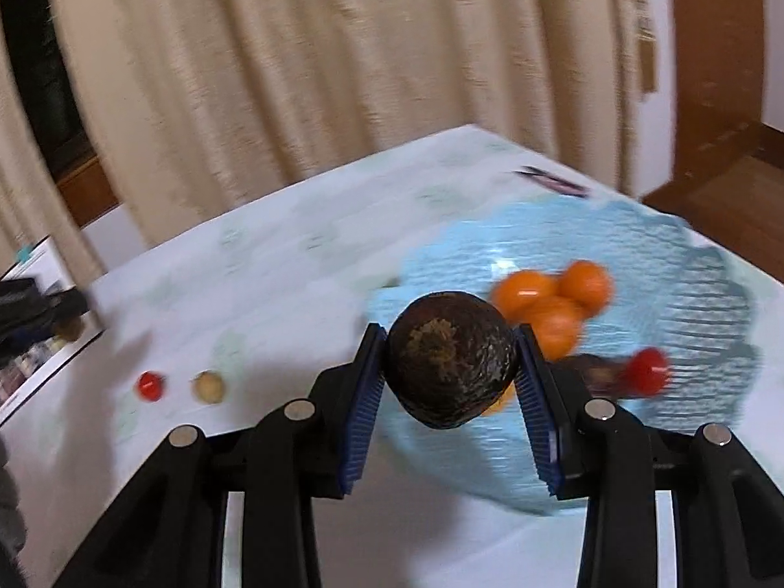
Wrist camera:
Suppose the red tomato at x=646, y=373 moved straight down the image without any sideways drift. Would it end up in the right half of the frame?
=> yes
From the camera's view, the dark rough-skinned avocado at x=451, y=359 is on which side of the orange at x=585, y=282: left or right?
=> left
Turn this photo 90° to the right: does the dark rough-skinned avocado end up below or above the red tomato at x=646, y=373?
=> above
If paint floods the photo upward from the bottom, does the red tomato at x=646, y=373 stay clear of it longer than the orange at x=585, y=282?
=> no
